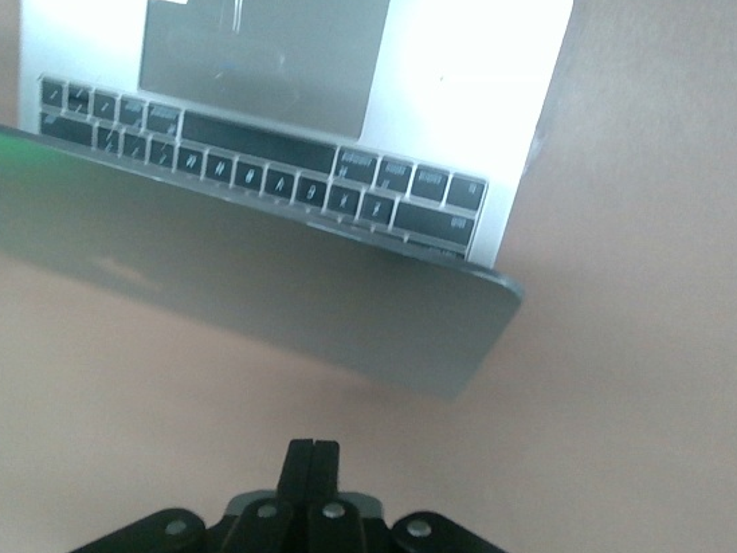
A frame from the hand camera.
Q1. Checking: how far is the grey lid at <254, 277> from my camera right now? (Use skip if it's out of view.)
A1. ~30.0cm.

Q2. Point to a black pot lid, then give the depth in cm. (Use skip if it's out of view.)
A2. skip

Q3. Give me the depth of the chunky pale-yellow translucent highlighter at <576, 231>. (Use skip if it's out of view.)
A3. skip

